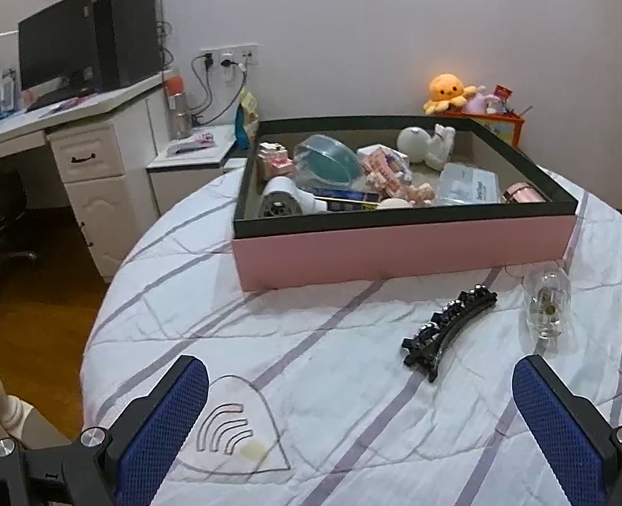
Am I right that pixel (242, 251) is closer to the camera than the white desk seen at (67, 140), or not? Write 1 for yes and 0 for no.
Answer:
1
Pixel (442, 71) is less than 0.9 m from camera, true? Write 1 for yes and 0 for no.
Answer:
0
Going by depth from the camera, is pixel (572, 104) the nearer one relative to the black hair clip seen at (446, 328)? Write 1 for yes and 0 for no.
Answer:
0
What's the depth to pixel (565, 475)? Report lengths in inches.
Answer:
2.4 in or so.
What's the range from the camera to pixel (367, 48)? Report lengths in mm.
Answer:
1283 mm, roughly.
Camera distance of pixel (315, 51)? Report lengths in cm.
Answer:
Looks like 130.8 cm.
